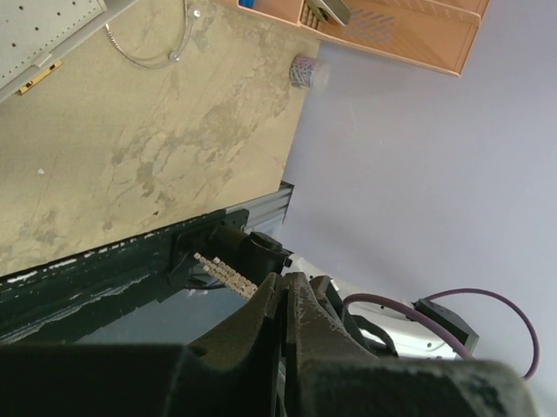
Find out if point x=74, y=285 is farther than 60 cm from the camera no
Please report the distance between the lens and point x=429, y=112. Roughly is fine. About 70 cm.
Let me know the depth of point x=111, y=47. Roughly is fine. Its depth is about 35 cm.
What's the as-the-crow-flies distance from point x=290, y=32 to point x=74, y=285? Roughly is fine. Approximately 49 cm.
